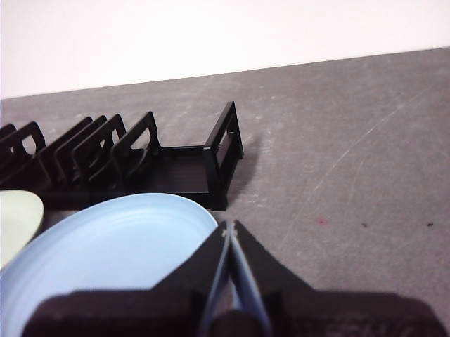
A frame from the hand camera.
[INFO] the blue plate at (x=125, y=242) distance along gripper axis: 6 inches
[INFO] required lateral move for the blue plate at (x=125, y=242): left
